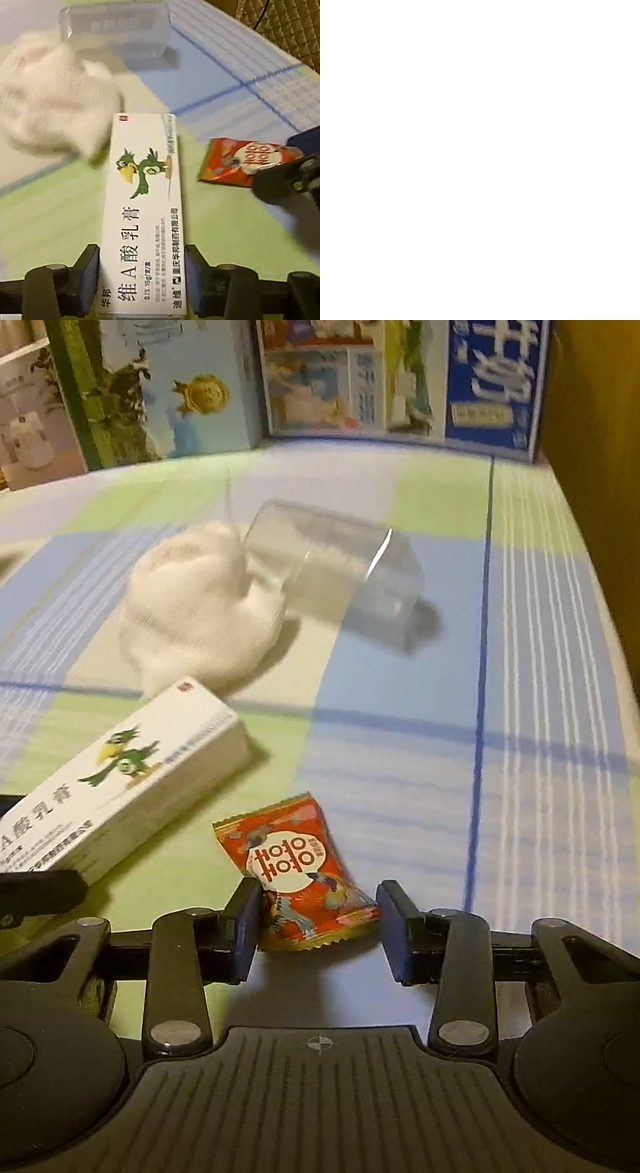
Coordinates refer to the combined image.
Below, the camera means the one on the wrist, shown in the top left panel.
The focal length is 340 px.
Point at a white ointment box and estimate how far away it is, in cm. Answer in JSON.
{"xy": [143, 209], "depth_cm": 16.2}
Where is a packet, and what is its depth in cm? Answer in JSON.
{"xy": [236, 161], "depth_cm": 20.3}
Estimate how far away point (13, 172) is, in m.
0.207
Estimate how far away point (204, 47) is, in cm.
30.4
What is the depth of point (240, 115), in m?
0.247
